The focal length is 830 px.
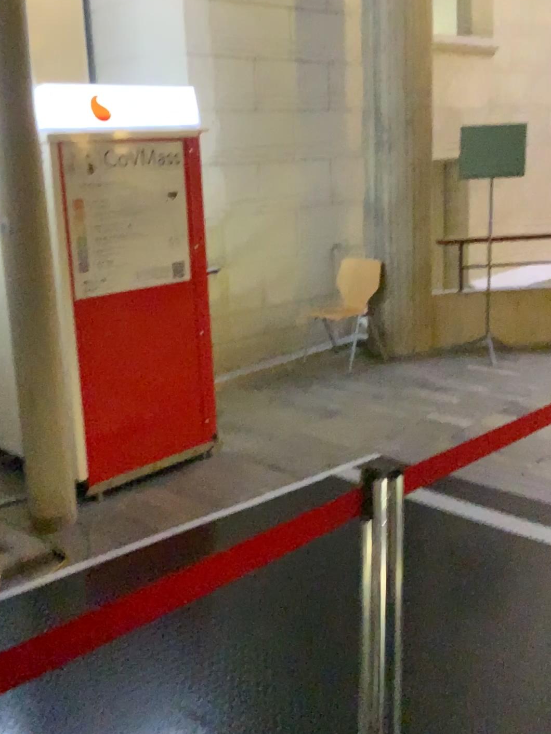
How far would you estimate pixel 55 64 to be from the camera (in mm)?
4173

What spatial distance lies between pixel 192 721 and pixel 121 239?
8.10 ft

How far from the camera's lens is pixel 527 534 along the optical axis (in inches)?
145

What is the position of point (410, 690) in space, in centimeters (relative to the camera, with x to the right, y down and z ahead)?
(39, 94, 250)

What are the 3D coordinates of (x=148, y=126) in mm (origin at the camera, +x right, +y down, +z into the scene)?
(-638, -1217, 4114)

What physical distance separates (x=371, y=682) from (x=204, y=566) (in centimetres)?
55

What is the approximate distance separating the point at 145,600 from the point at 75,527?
3044 mm

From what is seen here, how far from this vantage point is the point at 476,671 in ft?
8.63

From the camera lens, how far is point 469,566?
3.35m

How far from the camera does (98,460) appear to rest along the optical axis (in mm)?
4254

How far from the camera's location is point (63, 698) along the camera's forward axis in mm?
2452

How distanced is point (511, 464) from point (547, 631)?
179 cm

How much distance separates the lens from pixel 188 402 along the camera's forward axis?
4.64 meters

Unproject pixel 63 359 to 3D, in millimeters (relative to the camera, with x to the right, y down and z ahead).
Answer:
(-976, -34, 3809)

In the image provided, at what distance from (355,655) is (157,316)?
7.47ft

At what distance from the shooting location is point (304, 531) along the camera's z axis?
3.96 ft

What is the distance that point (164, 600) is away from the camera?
99cm

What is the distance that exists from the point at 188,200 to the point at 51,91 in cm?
92
